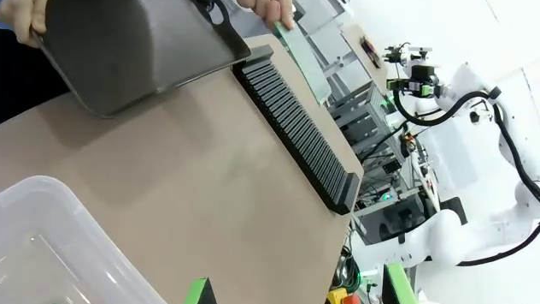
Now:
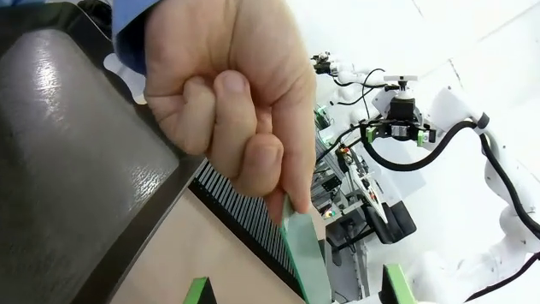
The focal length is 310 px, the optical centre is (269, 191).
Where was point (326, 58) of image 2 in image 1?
[399, 49]
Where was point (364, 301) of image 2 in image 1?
[386, 242]
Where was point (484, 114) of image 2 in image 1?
[496, 87]
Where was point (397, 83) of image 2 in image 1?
[419, 53]
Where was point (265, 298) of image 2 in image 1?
[294, 186]
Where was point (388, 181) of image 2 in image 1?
[444, 171]
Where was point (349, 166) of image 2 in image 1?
[410, 152]
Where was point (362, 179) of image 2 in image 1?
[421, 166]
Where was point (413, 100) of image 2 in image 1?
[430, 67]
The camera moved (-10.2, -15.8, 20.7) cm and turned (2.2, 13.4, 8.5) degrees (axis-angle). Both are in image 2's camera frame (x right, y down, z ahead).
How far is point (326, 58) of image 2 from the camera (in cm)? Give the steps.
Match in image 1: (399, 49)
Lens distortion: too large to triangulate
Depth by eye ≈ 237.0 cm
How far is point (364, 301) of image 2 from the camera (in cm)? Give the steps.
Match in image 1: (386, 242)
Lens distortion: too large to triangulate
Depth by eye ≈ 86.2 cm
